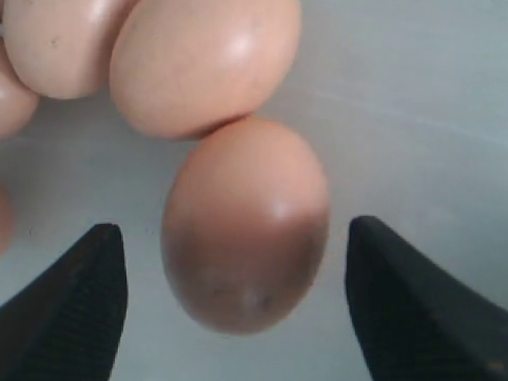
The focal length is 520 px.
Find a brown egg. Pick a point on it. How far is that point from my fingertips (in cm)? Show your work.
Where the fingertips would meet: pixel (235, 260), depth ~ 12.0 cm
Brown egg: pixel (245, 228), depth ~ 11.2 cm
Ahead = object depth - fingertip depth = 11.2 - 12.0 = -0.8 cm
Right of the fingertips ~ 0.2 cm
Down from the fingertips ~ -0.9 cm
Straight-line distance = sqrt(ahead**2 + right**2 + down**2) = sqrt((-0.8)**2 + 0.2**2 + (-0.9)**2) = 1.2 cm
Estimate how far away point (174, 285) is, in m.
0.125
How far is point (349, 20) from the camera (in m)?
0.153
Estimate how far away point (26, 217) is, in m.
0.203
